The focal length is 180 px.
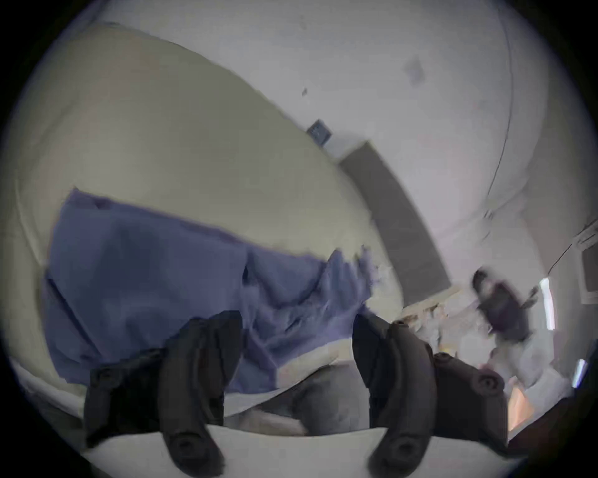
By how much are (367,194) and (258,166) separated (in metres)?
0.889

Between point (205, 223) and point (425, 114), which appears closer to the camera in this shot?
point (205, 223)

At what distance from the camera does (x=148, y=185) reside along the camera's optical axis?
13.4 cm

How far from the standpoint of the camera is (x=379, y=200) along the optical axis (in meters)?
0.988

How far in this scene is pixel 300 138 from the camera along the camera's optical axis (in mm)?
823

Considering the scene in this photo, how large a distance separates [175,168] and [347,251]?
490mm

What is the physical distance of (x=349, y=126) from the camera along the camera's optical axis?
110.8 centimetres

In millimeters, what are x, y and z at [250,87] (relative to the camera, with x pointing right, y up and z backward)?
(-254, 792, -674)

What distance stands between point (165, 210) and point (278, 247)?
0.575 ft

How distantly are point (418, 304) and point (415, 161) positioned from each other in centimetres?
148.2

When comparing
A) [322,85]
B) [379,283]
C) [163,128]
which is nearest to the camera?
[163,128]

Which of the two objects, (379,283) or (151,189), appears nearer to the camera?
(151,189)

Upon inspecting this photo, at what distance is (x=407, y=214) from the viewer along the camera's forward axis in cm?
86.2

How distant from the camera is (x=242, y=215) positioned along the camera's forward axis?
0.787 ft

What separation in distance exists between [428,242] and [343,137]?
3.175 ft

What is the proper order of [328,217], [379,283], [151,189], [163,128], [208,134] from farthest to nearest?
[379,283] → [328,217] → [208,134] → [163,128] → [151,189]

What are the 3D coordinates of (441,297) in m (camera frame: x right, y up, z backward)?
(0.729, -0.295, -0.688)

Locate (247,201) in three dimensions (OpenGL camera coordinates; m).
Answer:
(-0.080, 0.058, -0.260)

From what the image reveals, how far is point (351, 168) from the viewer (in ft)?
3.883

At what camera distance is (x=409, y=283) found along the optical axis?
0.757 meters

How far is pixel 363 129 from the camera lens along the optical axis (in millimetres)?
1146

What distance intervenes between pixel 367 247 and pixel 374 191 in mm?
487
